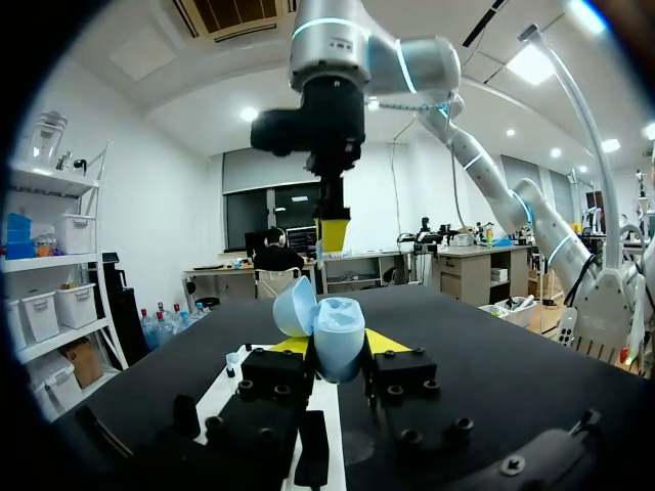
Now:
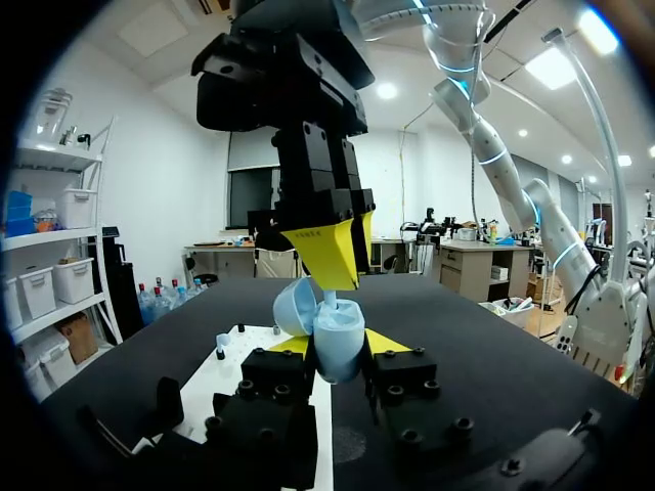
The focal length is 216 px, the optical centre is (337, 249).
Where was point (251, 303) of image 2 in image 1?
[256, 321]
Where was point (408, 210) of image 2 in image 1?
[404, 221]
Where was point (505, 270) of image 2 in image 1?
[504, 271]
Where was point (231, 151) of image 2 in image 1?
[225, 174]
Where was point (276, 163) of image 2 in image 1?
[272, 183]
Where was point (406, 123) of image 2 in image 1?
[396, 134]
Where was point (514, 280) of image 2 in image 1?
[514, 280]
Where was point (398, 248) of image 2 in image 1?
[396, 259]
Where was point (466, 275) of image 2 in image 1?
[466, 280]
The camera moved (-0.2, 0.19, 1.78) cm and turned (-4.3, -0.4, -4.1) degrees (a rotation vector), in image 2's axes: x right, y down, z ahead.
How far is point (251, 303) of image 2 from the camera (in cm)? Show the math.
In image 1: (256, 321)
Lens distortion: too large to triangulate
Depth ≈ 44.0 cm
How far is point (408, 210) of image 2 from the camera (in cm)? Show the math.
In image 1: (404, 221)
Lens distortion: small
Corrected for the turn = (404, 221) rotated by (4.3, 0.4, 4.1) degrees = (409, 209)
Parallax in x = 409 − 408 = 1 px, too small to triangulate
Depth ≈ 288.1 cm
